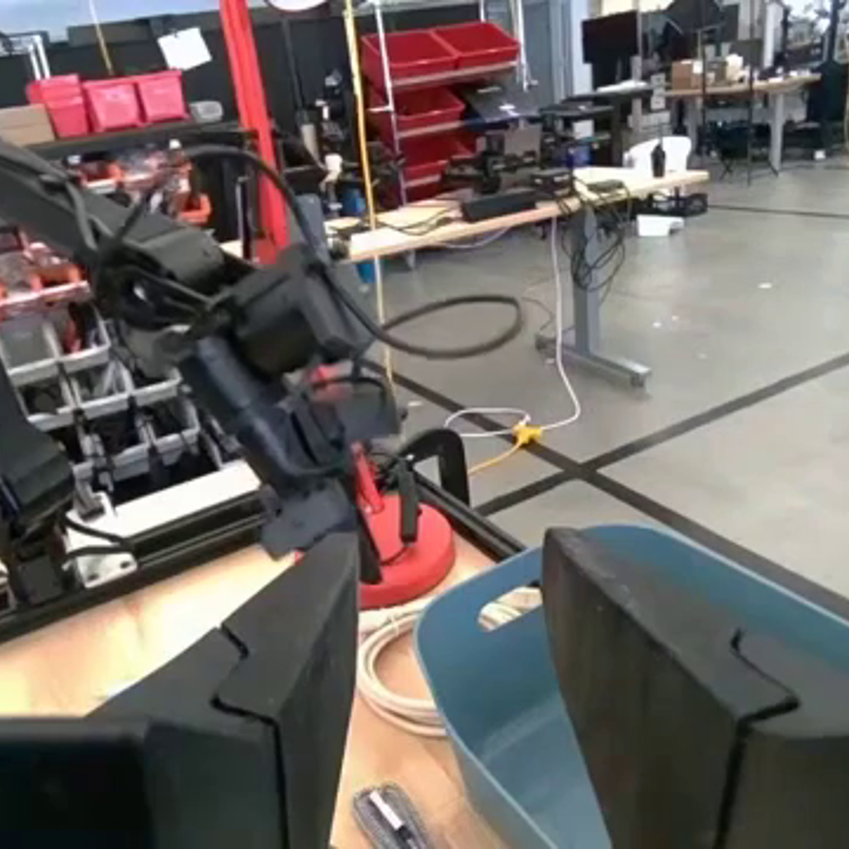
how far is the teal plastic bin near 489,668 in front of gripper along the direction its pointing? The teal plastic bin near 489,668: 30.2 centimetres.
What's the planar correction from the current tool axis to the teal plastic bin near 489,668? Move the gripper 6.1 centimetres right and 25.4 centimetres down.
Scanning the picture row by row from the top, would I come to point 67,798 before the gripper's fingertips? No.
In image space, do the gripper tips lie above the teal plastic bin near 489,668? Yes.
